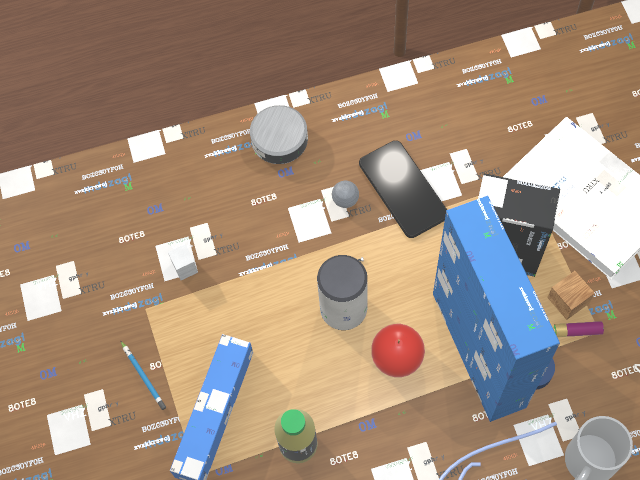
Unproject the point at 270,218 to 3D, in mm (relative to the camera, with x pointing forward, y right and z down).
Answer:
(1622, -72, -31)

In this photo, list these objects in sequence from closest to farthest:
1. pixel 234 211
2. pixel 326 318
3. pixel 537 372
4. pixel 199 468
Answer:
pixel 537 372, pixel 199 468, pixel 326 318, pixel 234 211

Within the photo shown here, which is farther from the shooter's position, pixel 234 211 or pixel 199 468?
pixel 234 211

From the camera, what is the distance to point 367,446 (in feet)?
4.866

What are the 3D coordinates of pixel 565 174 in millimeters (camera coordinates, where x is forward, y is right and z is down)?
(1606, 354, -95)

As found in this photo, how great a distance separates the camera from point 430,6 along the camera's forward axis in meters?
2.641

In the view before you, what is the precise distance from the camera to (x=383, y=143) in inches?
65.53

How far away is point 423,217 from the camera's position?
1603 millimetres

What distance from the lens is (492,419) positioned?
1479 millimetres

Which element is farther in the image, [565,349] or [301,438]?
[565,349]

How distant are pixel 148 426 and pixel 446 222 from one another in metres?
0.502

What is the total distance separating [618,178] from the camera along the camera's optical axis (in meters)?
1.601

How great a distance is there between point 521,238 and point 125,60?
1418 millimetres

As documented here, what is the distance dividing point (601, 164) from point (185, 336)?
0.646 m

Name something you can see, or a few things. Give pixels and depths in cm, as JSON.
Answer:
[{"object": "pen", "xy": [143, 376], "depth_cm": 152.5}, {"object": "block", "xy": [183, 262], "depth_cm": 155.4}]

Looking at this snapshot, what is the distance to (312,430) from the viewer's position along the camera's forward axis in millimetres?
1400

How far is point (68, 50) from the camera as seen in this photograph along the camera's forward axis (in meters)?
2.628

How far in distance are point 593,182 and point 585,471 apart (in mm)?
435
